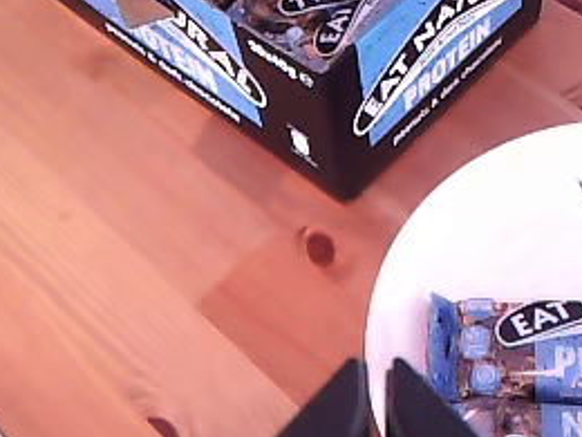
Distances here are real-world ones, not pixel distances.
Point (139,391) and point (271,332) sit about 2.2 in from each other.
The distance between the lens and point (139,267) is 17.4 in.
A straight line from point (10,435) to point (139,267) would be 3.3 in long.
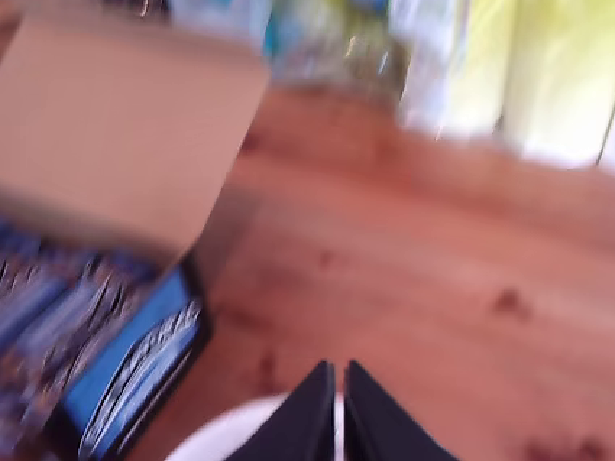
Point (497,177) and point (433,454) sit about 21.3 in from each other.
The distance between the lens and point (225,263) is 21.4 in.
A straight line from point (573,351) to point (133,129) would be 13.7 in long.
